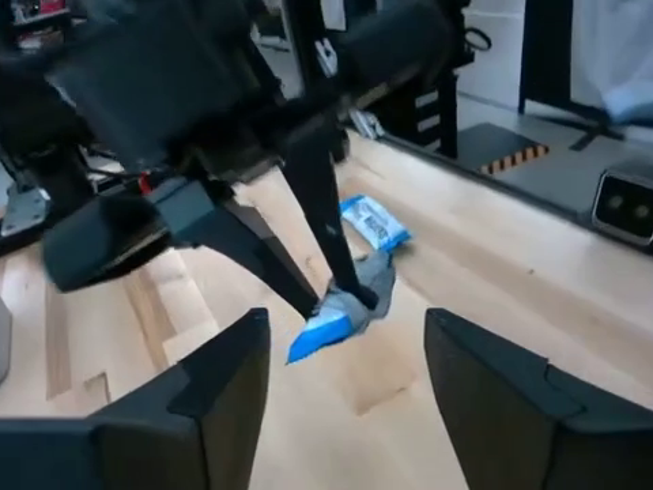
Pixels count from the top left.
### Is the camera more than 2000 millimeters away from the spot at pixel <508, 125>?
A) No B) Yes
B) Yes

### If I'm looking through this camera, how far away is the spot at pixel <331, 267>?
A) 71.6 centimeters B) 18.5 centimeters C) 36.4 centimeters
B) 18.5 centimeters

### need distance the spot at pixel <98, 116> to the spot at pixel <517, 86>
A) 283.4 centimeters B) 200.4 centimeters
A) 283.4 centimeters

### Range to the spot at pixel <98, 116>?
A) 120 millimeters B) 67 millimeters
A) 120 millimeters

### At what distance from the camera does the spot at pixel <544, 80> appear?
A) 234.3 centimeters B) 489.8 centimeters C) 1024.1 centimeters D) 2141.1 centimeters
A) 234.3 centimeters

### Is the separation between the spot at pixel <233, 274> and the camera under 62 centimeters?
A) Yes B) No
A) Yes

